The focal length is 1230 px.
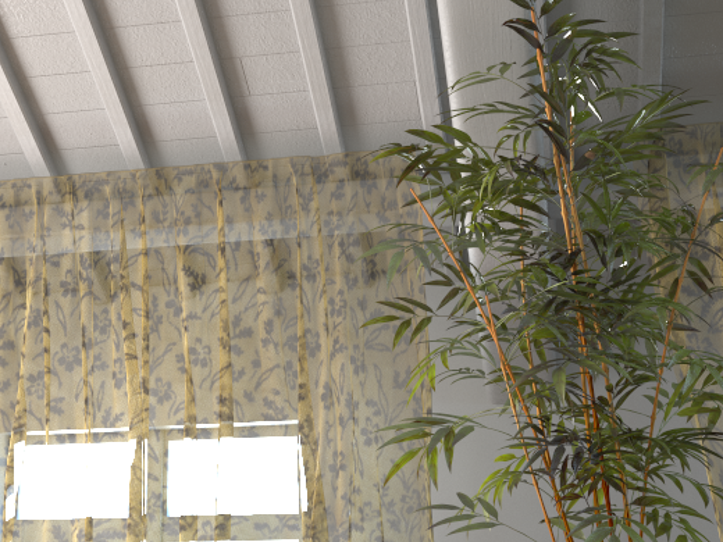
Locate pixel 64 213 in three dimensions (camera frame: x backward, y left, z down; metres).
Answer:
(-13.23, 3.22, -0.62)

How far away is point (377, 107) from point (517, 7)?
120cm

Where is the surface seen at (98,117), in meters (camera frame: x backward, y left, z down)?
(-5.12, 1.11, -0.65)

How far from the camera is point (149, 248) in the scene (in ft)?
44.3

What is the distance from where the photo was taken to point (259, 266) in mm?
11928

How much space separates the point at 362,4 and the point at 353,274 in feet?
26.1

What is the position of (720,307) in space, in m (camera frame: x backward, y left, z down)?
(-10.67, -3.05, 0.31)

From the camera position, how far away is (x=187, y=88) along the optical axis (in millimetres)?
4980

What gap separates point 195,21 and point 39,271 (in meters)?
9.37

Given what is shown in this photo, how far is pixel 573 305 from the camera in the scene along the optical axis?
137 inches

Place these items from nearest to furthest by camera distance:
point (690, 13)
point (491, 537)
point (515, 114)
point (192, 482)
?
point (515, 114), point (690, 13), point (491, 537), point (192, 482)

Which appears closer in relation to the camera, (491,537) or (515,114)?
(515,114)

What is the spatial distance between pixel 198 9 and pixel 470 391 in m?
2.13

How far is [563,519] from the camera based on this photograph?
11.1ft

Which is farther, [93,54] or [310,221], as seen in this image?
[310,221]

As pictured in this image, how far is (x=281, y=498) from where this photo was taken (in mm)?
12295

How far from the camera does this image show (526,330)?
3.57 meters

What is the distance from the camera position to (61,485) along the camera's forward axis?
43.6 ft

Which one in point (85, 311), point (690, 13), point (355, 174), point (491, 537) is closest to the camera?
point (690, 13)

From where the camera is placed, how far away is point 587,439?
3.31 meters

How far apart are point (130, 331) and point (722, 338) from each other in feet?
38.4

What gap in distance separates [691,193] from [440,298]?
5.78 m

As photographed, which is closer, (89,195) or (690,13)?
(690,13)
